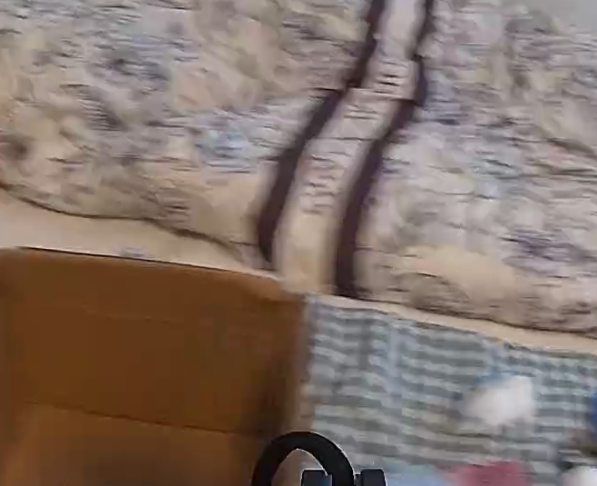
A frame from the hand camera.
[request] From the camera, how far is the spot at (x=97, y=242)?
A. 0.619 m
B. 1.135 m
C. 2.082 m
D. 3.817 m
[reply] A. 0.619 m
[request] From the camera's point of view, which is nearer: the spot at (x=520, y=259) or the spot at (x=24, y=115)?
A. the spot at (x=24, y=115)
B. the spot at (x=520, y=259)
[reply] B. the spot at (x=520, y=259)
[request] Is the spot at (x=204, y=381) nearer to the point the photo was taken from than the spot at (x=290, y=201)?
A. No
B. Yes
[reply] B. Yes
